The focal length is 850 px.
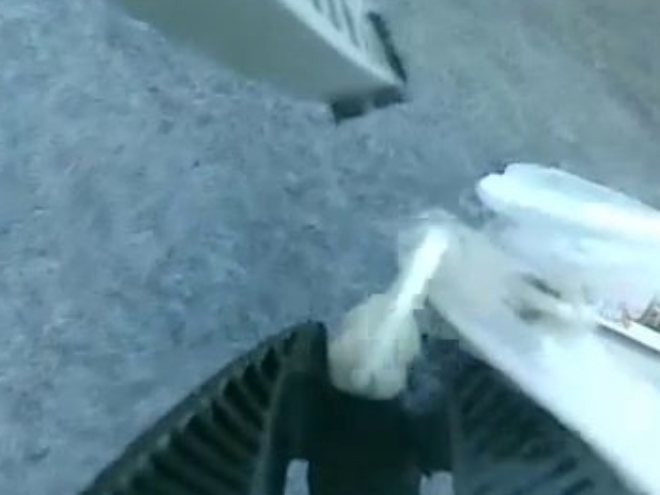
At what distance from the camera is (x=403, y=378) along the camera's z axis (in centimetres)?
11.5

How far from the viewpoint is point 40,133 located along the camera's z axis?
28.6 cm

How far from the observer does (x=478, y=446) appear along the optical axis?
99 mm

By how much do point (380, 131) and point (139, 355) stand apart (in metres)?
0.11

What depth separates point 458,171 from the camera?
29.7cm

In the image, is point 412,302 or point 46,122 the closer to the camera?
point 412,302

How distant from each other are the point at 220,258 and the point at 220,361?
34mm

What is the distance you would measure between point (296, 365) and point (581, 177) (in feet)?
0.69

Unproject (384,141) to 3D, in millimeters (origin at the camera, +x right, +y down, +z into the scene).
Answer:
(19, -38, 300)

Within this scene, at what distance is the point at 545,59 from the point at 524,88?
1.9 centimetres

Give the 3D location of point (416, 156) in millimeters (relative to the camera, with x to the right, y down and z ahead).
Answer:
(30, -32, 299)

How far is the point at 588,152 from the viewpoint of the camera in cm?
30.8

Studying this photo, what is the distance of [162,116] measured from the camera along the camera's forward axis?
0.29 metres

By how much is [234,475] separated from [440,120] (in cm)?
22.6

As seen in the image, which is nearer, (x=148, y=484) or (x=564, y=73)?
(x=148, y=484)

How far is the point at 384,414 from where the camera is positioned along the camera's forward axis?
116 mm

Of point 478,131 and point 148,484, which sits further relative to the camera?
point 478,131

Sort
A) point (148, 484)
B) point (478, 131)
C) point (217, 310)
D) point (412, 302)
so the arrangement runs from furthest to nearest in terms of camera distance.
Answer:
point (478, 131) → point (217, 310) → point (412, 302) → point (148, 484)

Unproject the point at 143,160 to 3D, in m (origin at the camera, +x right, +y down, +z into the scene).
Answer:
(-0.061, -0.029, 0.286)

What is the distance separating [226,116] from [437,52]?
0.09m

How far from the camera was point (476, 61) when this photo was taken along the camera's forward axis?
32.4 cm

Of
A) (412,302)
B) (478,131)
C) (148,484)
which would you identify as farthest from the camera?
(478,131)

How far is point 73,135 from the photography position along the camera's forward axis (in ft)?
0.94
